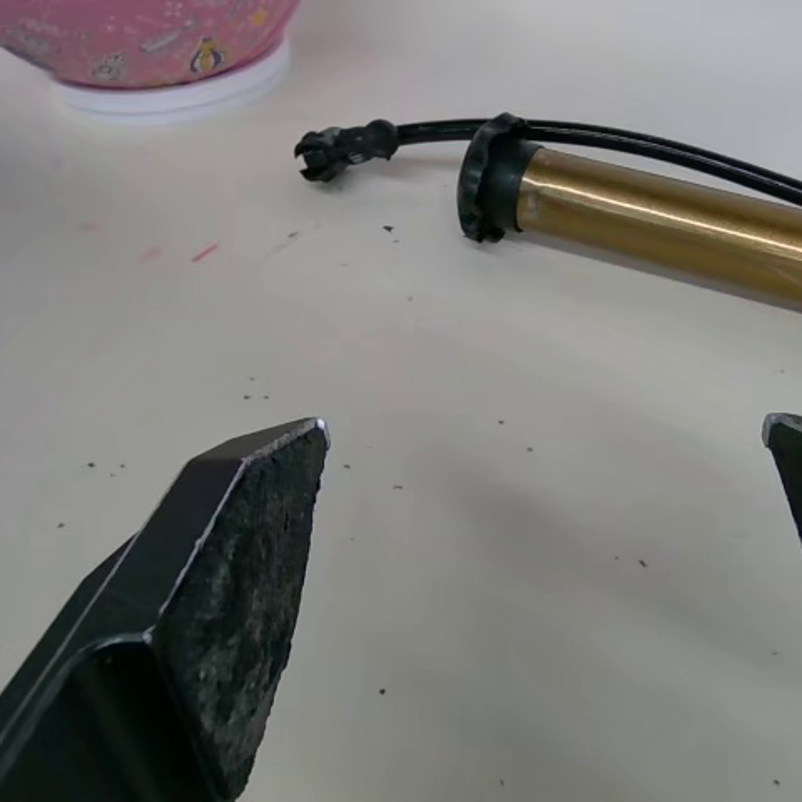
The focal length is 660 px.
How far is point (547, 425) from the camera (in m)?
0.191
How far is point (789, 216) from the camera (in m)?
0.222
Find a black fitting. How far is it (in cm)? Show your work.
Location: (326, 151)
Opposite edges: (304, 160), (399, 138)
Span in pixels = √((399 − 304)² + (160 − 138)²) = 98 px
Actual span ≈ 4.2 cm
Distance from the camera = focal length × actual span ÷ span in pixels = 660 × 4.2 ÷ 98 = 28.3 cm
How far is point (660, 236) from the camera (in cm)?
23.0
